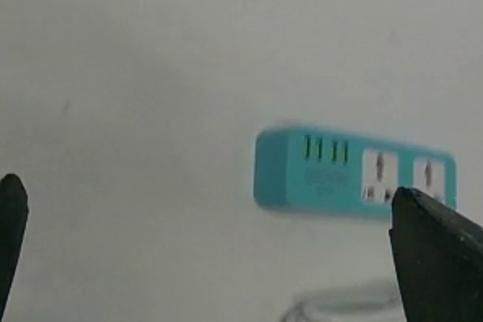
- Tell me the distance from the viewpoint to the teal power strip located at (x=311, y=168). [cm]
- Around 37.5 centimeters.
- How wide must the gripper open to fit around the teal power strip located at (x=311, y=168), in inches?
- The teal power strip located at (x=311, y=168): about 1.9 inches.
